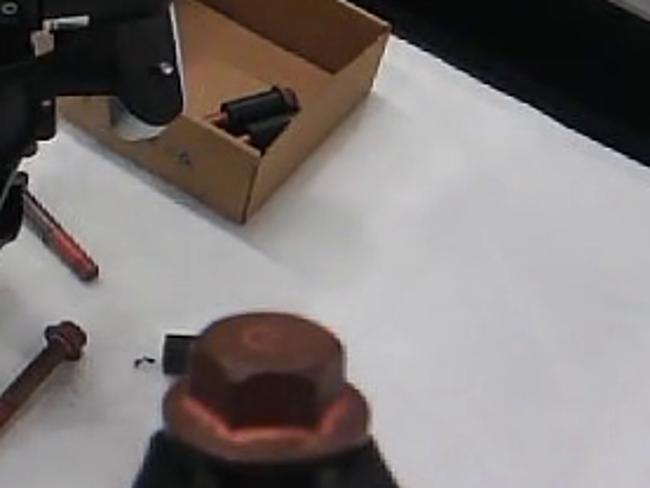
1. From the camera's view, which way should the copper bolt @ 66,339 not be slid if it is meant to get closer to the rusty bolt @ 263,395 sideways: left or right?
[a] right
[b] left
[b]
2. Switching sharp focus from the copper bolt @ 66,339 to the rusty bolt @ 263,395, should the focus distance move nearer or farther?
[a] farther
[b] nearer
[b]
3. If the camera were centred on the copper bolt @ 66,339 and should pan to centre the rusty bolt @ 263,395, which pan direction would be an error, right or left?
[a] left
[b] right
[a]
